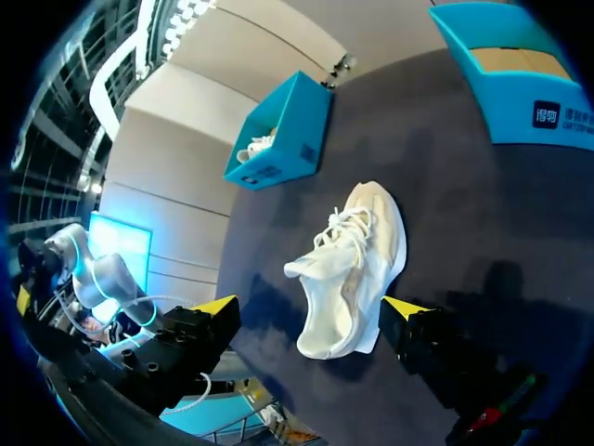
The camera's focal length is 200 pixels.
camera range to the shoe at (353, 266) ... 9 inches.
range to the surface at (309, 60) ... 66 inches.
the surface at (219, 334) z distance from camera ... 3 inches.
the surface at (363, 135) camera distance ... 16 inches.
